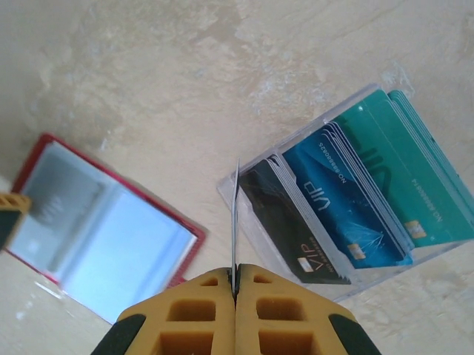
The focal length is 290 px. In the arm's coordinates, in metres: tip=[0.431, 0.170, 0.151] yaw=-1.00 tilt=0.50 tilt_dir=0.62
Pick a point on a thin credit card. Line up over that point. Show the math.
Thin credit card: at (301, 251)
Spot straight below the gripper: (243, 224)
Error right in the picture: about 0.039 m
Error up in the picture: about -0.013 m
Picture right, in the arm's axes = (cos(yaw), sin(yaw)) = (cos(-1.00), sin(-1.00)) = (0.540, -0.841)
Picture up, in the arm's axes = (-sin(yaw), cos(yaw)) = (0.841, 0.540)
Move = error right * picture right + error up * picture up = 0.039 * (0.540, -0.841) + (-0.013) * (0.841, 0.540) = (0.010, -0.040) m
New position = tip + move = (0.431, 0.170) + (0.010, -0.040) = (0.441, 0.130) m
Length of the move = sqrt(0.010^2 + (-0.040)^2) = 0.041 m
Lined up before moving (within 0.02 m)? 0.041 >= 0.02, so no
